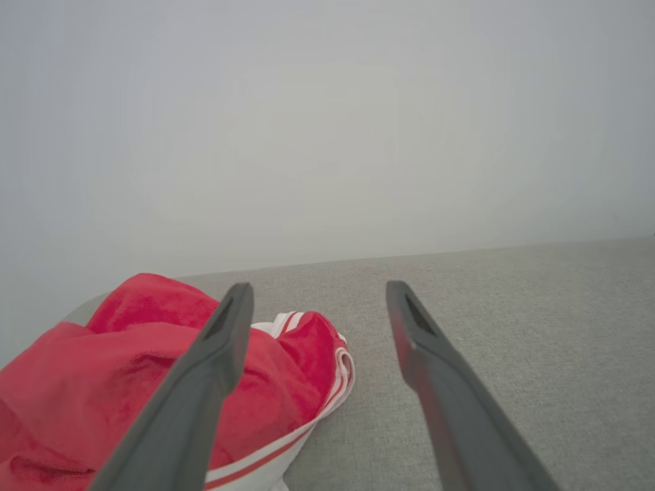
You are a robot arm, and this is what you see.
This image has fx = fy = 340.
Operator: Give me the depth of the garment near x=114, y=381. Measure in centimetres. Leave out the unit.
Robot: 17.0
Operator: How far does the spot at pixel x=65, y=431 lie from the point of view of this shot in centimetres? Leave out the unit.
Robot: 16.6
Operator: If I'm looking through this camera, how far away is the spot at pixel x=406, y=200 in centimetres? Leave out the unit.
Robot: 57.1
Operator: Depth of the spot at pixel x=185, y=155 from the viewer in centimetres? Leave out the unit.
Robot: 49.6
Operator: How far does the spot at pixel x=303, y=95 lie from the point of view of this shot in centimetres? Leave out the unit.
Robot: 47.3
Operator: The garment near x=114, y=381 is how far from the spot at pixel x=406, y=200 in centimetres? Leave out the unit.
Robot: 49.2
